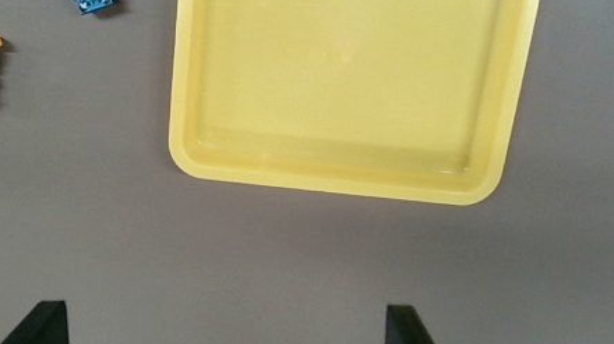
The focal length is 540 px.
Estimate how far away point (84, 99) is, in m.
0.55
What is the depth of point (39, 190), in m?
0.58
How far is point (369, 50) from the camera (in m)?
0.54
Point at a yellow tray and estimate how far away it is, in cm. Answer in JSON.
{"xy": [353, 46], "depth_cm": 53.6}
